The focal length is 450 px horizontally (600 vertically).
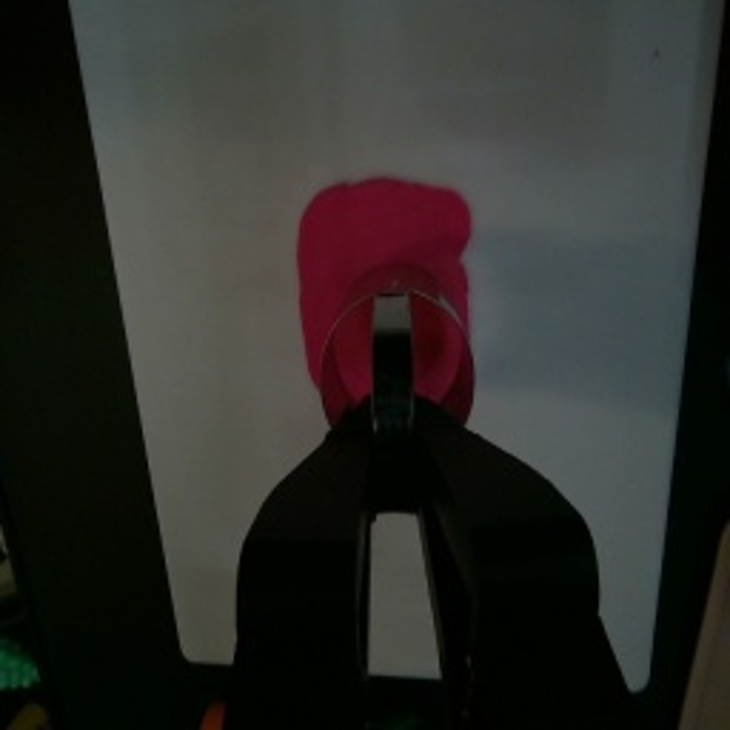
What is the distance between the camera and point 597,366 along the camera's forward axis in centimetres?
22.2

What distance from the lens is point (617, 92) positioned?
0.194 meters

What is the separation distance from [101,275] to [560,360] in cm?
24.7

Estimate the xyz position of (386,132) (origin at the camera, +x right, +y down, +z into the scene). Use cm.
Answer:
(1.1, -8.2, 21.0)

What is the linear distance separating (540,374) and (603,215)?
64mm

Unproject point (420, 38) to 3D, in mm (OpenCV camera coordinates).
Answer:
(26, -110, 199)

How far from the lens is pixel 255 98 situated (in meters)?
0.212

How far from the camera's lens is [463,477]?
90 millimetres

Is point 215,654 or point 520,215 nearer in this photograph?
point 520,215

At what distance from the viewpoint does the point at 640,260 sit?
20.8cm

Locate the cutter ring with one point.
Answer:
[406, 335]

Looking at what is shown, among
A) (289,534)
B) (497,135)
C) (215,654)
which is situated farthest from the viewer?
(215,654)

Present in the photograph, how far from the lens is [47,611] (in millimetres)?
304

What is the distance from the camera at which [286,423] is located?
25.0 centimetres

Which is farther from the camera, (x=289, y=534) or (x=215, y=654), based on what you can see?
(x=215, y=654)

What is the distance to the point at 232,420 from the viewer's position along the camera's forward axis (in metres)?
0.256

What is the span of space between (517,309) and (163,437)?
207 millimetres

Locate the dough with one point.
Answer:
(380, 255)

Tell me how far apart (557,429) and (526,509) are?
17.0 cm
